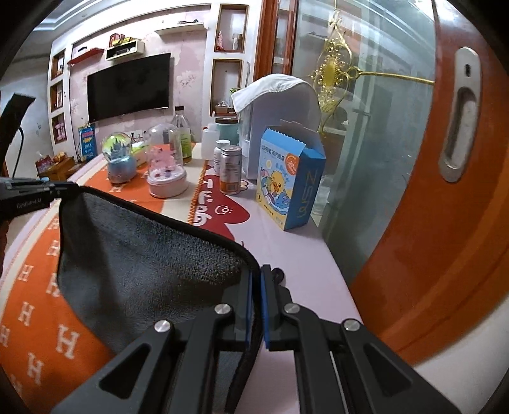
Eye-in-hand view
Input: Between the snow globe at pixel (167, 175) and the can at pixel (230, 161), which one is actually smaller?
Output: can
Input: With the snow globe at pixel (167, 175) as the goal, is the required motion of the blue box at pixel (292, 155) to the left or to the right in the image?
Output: left
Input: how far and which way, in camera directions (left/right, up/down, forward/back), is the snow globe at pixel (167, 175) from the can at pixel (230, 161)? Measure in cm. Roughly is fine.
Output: left by 16, down by 3, forward by 0
